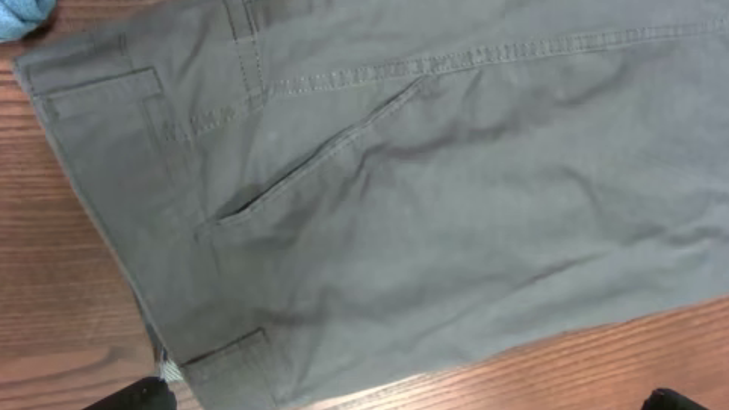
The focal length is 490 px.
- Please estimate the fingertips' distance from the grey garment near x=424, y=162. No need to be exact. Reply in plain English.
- About 9 inches.
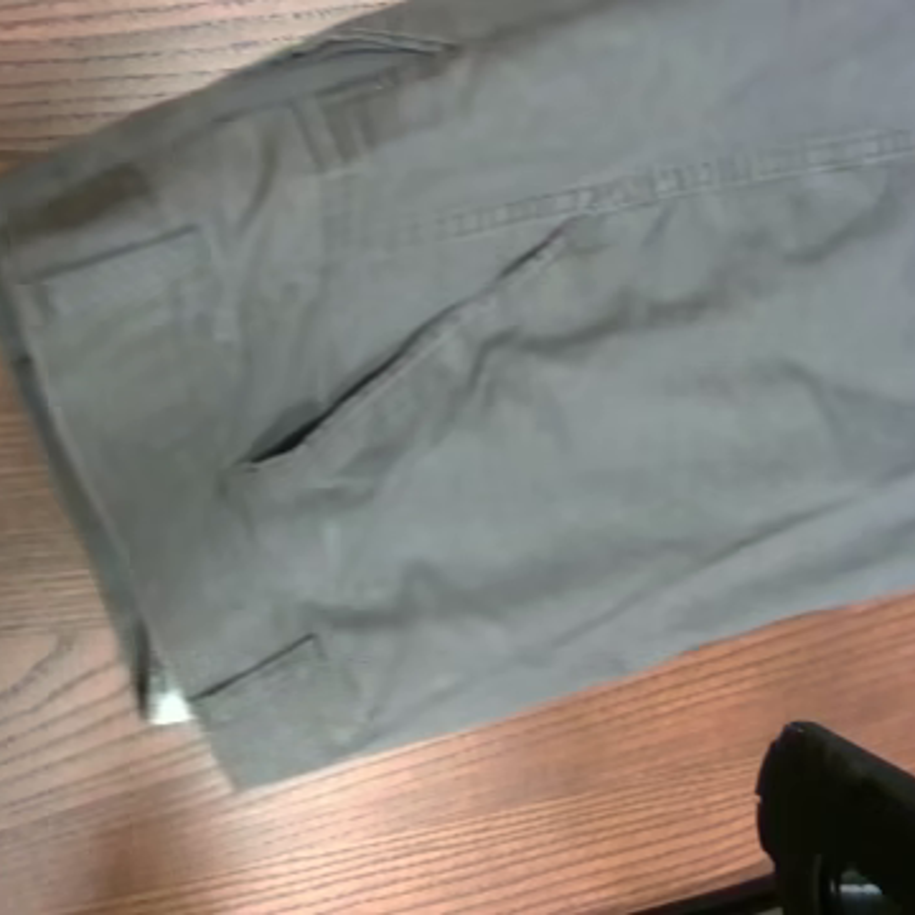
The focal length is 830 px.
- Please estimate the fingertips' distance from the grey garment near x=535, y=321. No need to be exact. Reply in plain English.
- About 10 inches.
